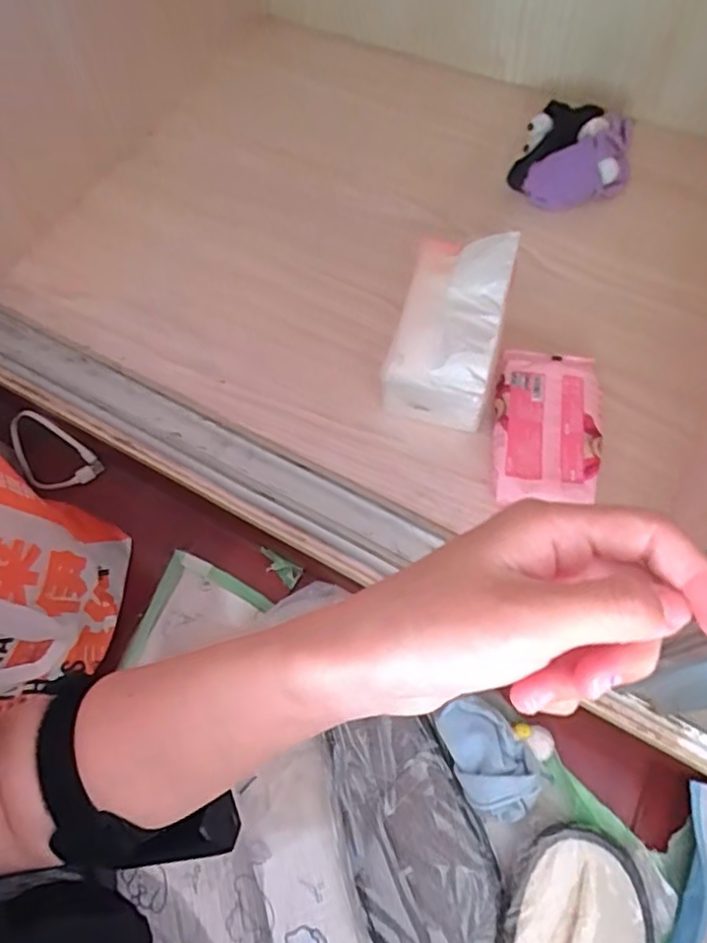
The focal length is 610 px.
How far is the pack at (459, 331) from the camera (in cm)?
55.6
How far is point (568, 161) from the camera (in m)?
0.636
